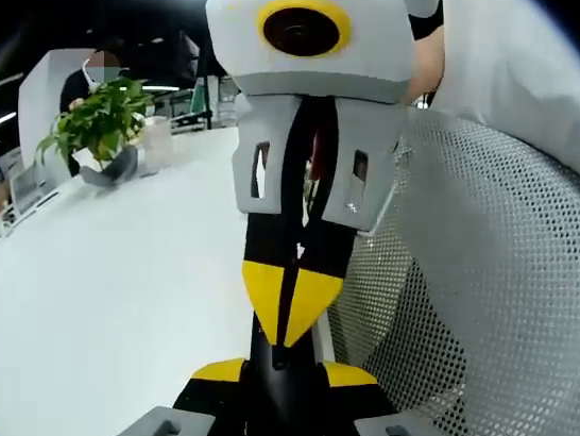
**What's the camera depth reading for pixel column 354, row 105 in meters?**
0.091 meters

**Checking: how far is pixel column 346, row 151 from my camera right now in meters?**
0.096 meters

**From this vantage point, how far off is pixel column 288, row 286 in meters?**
0.108 meters

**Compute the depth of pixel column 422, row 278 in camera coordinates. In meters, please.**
0.133 meters

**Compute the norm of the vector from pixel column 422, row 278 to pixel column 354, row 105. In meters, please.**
0.118 meters

